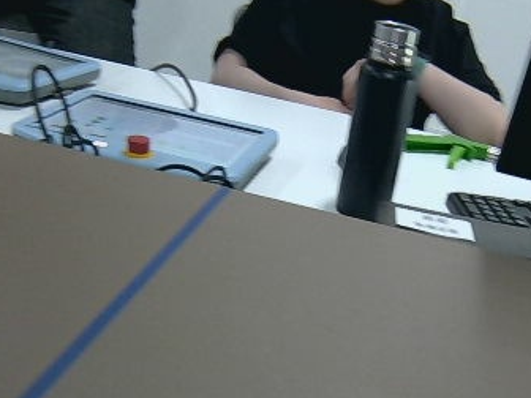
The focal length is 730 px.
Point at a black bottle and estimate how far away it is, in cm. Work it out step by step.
Position in the image: (386, 86)
Edge pixels: (353, 115), (406, 125)
Apparent size = sqrt((406 - 353)^2 + (125 - 115)^2) = 54 px
Physical size: about 6.1 cm
Depth = focal length * physical size / apparent size = 730 * 6.1 / 54 = 82.5 cm
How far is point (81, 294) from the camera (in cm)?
46.9
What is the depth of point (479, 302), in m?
0.55
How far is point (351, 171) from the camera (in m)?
0.87
